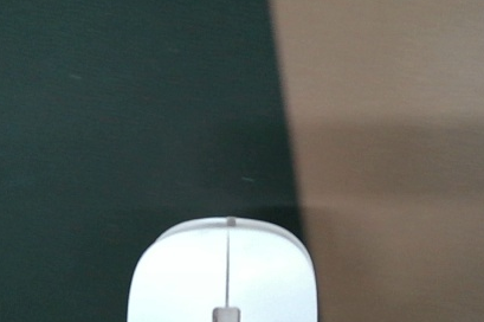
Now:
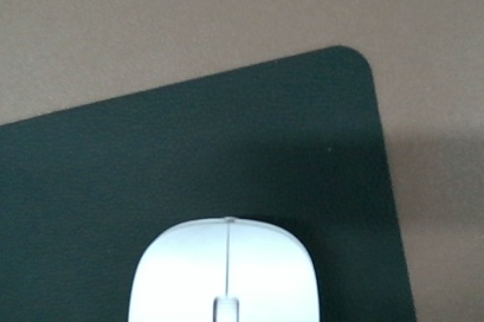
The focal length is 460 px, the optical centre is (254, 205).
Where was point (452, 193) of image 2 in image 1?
[321, 24]
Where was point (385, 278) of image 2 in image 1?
[263, 100]
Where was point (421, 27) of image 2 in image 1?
out of view
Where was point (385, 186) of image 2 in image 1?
[264, 16]
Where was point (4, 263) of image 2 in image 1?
out of view
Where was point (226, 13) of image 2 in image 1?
out of view
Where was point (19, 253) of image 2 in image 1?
out of view
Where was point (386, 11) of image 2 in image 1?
out of view
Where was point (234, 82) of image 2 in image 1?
out of view
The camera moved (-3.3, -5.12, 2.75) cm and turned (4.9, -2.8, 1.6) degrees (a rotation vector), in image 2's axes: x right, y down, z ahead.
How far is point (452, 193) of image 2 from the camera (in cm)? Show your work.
Match in image 1: (321, 24)
Lens distortion: small
Corrected for the turn = (321, 24) rotated by (-4.9, 2.8, -1.6) degrees = (337, 65)
Shift in y = 65 - 193 = -128 px
Pixels from centre = 65 - 205 = -140 px
Depth = (focal length × move down - pixels from centre × move ahead) / shift = (460 × (-5.12) - (-140) × 2.75) / (-128) = (-2355.2 - (-385)) / (-128) = -1970.2 / (-128) = 15.4 cm
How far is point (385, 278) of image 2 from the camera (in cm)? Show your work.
Match in image 1: (263, 100)
Lens distortion: small
Corrected for the turn = (263, 100) rotated by (-4.9, 2.8, -1.6) degrees = (283, 140)
Shift in y = 140 - 278 = -138 px
Pixels from centre = 140 - 205 = -65 px
Depth = (focal length × move down - pixels from centre × move ahead) / shift = (460 × (-5.12) - (-65) × 2.75) / (-138) = (-2355.2 - (-178.75)) / (-138) = -2176.45 / (-138) = 15.8 cm
